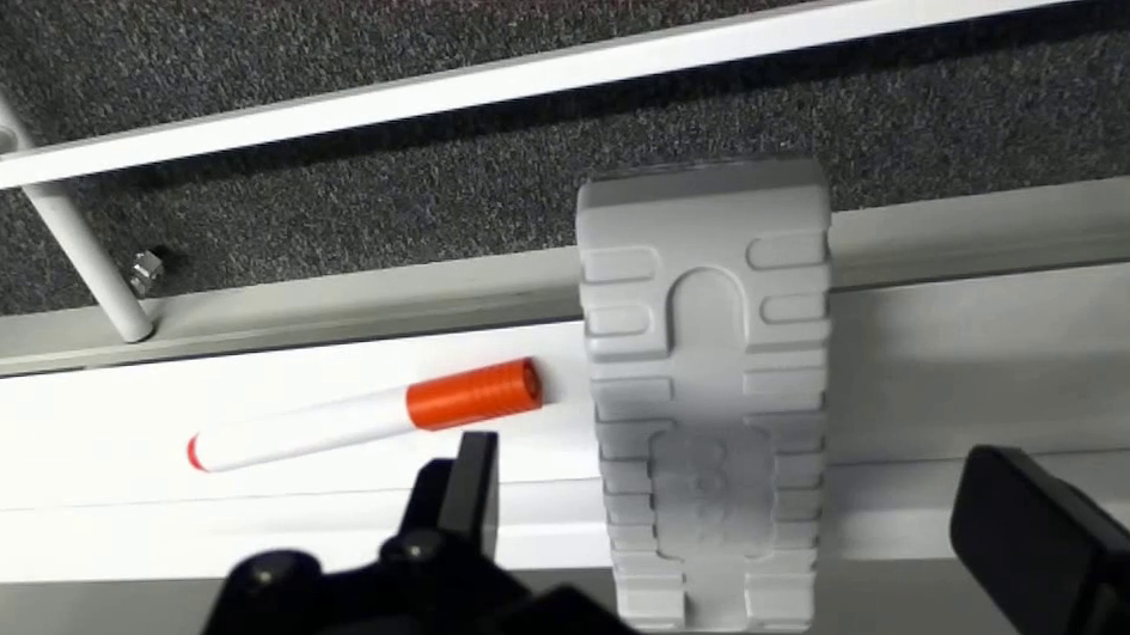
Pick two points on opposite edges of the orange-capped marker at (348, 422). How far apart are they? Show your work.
Actual size ~ 12.7 cm
Opposite edges: (188, 457), (543, 381)
Size in the image = sqrt((543 - 188)**2 + (457 - 381)**2) = 363 px
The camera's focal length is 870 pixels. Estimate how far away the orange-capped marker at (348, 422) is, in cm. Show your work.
Distance from the camera = focal length * actual size / size in the image = 870 * 12.7 / 363 = 30.4 cm
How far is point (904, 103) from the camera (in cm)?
92.0
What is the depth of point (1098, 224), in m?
0.871
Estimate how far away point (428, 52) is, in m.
0.950
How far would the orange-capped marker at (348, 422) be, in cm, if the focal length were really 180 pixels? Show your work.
Distance from the camera = focal length * actual size / size in the image = 180 * 12.7 / 363 = 6.3 cm
